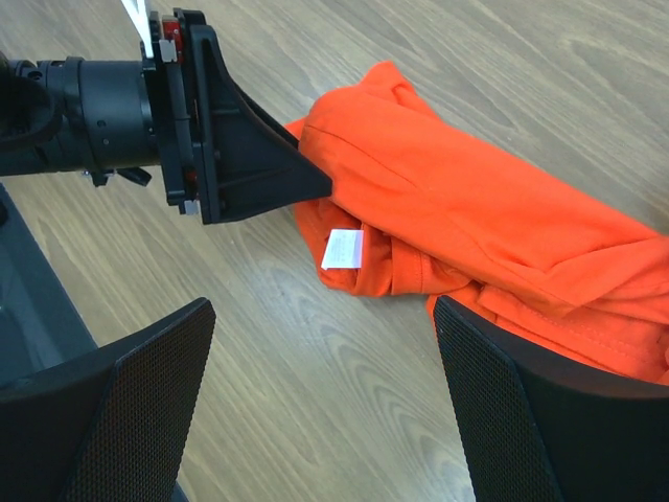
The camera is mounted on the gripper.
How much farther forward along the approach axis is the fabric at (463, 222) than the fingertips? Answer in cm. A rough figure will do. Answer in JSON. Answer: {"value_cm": 10}
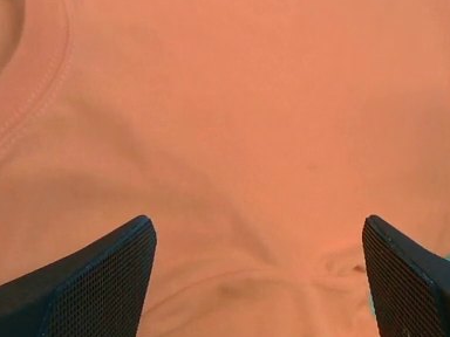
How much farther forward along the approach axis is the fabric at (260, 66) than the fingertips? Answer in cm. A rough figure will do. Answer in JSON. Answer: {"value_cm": 16}
